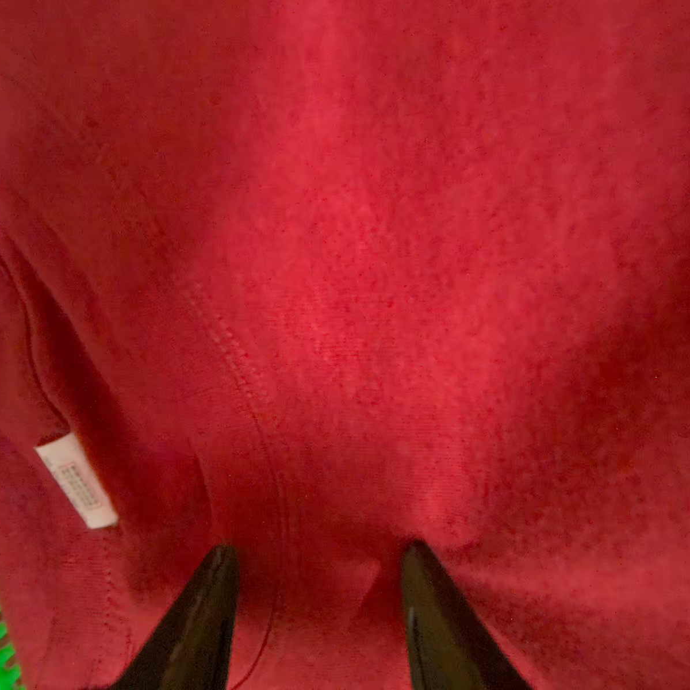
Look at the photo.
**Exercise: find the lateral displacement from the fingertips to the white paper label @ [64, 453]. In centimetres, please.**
Left 7.0 centimetres.

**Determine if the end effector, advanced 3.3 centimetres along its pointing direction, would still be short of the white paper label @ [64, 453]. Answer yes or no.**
No.

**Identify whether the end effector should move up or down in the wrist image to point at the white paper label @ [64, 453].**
Up.

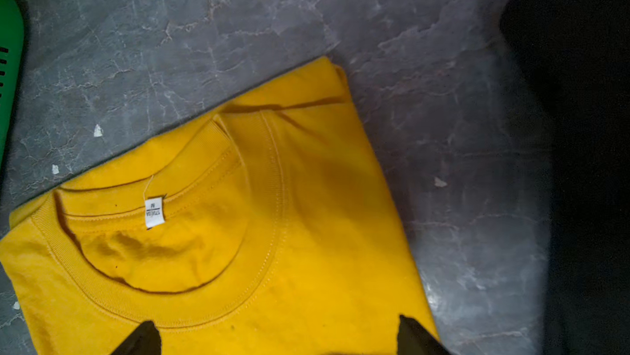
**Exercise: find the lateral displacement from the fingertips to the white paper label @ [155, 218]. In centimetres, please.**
Left 7.6 centimetres.

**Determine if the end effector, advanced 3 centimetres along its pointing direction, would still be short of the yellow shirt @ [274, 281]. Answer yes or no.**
Yes.

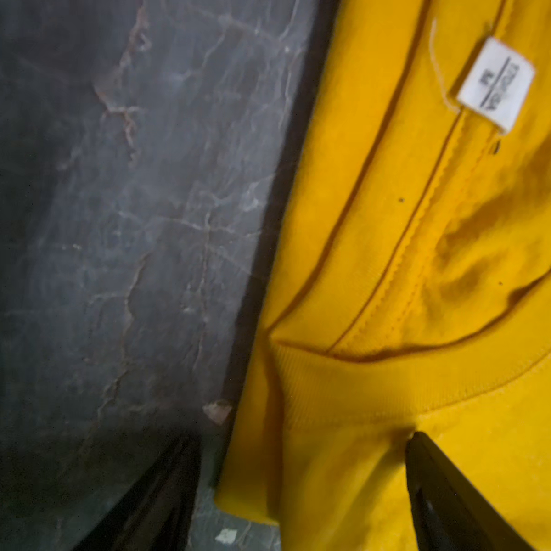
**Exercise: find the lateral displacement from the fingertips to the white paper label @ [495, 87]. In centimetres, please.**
Right 4.6 centimetres.

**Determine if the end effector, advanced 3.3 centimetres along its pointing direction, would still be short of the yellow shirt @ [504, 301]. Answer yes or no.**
No.

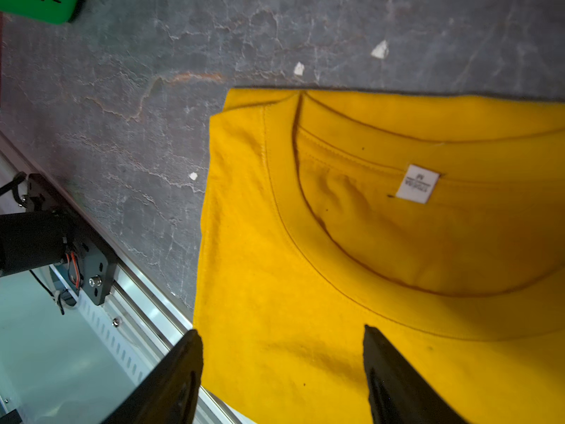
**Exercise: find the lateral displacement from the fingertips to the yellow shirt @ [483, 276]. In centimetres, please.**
Right 9.7 centimetres.

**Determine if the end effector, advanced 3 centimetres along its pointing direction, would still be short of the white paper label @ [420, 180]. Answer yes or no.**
Yes.

